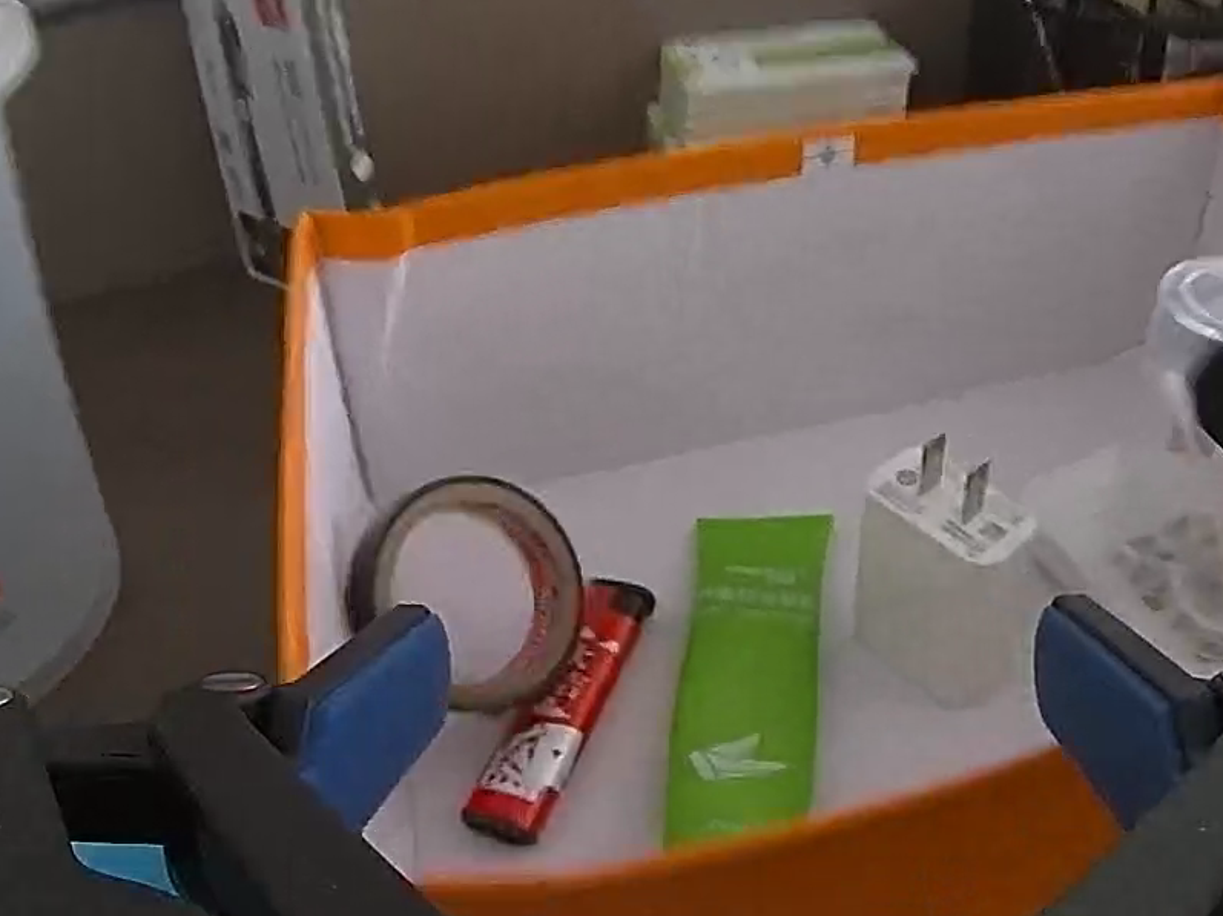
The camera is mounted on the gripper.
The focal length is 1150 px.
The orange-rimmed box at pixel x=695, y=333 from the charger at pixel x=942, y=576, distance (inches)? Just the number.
4.4

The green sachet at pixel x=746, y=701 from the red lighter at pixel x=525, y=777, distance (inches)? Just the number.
2.2

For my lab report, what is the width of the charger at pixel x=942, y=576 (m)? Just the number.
0.044

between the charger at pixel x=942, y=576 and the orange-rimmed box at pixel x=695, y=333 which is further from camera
orange-rimmed box

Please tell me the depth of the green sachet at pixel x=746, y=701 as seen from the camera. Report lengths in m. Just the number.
0.261

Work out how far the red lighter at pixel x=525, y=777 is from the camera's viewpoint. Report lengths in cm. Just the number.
24.9

